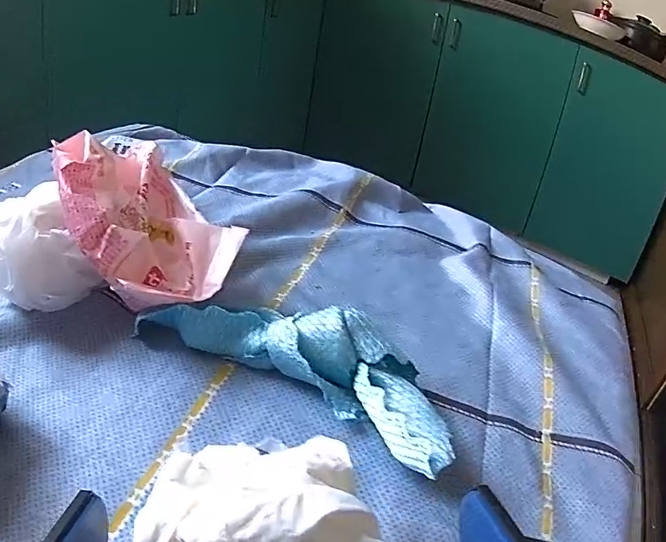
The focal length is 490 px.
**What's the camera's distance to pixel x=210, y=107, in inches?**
47.4 in

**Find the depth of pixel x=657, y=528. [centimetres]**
72.1 cm

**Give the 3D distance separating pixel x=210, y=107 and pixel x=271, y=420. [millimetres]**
1157 mm

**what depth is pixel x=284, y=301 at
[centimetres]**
27.1 cm

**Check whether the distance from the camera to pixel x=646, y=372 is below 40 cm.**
no

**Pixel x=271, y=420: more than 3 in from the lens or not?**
yes

